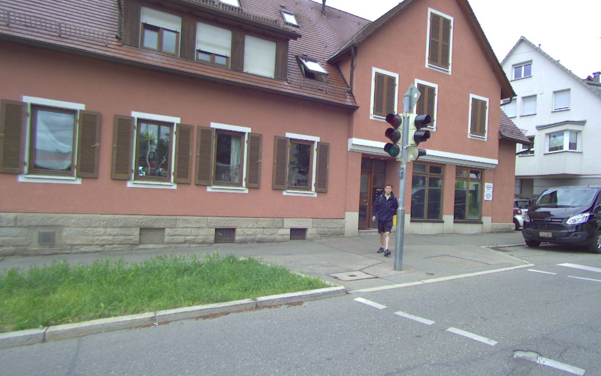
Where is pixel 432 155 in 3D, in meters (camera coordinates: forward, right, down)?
(12.86, 5.04, -1.20)

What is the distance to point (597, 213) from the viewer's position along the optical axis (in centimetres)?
966

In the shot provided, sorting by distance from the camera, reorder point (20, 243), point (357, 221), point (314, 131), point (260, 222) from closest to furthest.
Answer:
1. point (20, 243)
2. point (260, 222)
3. point (314, 131)
4. point (357, 221)

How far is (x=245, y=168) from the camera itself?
979cm

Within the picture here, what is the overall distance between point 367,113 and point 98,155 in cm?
786

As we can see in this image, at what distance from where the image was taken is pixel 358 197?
12.6 metres

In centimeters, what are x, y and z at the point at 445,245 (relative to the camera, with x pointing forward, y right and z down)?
(940, 404, 154)

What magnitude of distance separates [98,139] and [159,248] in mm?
2886

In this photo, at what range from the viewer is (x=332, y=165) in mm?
11061

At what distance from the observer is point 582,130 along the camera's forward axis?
21315 millimetres

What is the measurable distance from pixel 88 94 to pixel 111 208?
2597 millimetres

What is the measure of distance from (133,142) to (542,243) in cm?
1269

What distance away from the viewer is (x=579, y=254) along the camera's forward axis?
8518 millimetres

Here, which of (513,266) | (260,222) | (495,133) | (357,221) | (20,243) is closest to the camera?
(513,266)

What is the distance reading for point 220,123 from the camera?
31.2ft

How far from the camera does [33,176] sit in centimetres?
773

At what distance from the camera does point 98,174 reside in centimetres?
826

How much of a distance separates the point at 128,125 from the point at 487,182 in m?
13.7

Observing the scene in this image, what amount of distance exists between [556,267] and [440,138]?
6.85 metres

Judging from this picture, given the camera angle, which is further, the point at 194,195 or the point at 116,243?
the point at 194,195

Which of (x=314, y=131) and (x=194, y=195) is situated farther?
(x=314, y=131)

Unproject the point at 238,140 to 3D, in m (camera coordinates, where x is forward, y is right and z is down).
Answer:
(9.77, -1.76, -1.31)

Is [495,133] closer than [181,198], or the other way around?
[181,198]
